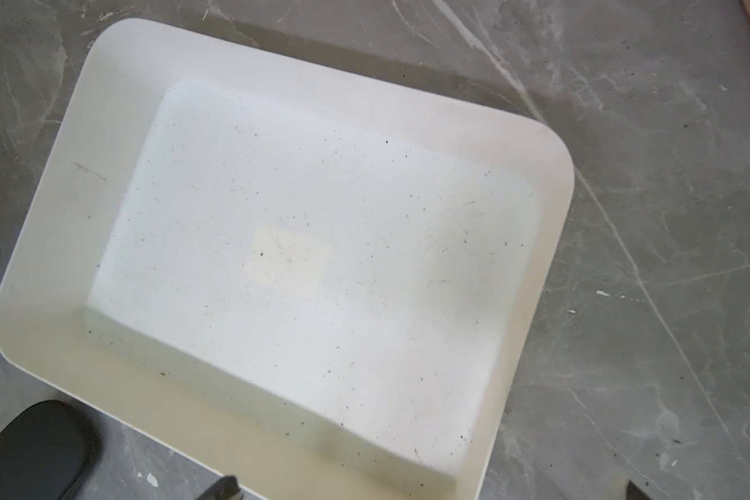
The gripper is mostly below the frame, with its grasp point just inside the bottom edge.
Operator: How far is the dark grey mouse at column 17, row 489 laterally from where the fingertips are? In centimetres, please.
Robot: 24 cm left
Operator: What is the remaining forward travel for the fingers to reach the dark grey mouse at column 17, row 489? In centimetres, please.
Robot: 9 cm
